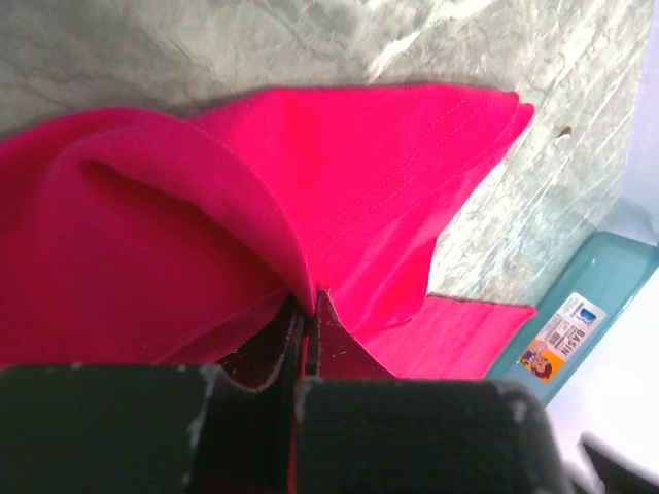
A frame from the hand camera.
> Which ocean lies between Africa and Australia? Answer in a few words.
The Indian Ocean
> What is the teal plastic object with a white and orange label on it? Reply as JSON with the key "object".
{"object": "basin"}
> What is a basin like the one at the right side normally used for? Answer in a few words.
Holding water for washing
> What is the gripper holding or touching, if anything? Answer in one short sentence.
It is pinching a piece of bright pinkish-red fabric.
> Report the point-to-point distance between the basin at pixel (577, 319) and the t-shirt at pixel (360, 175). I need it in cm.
Approx. 52.5 centimetres.
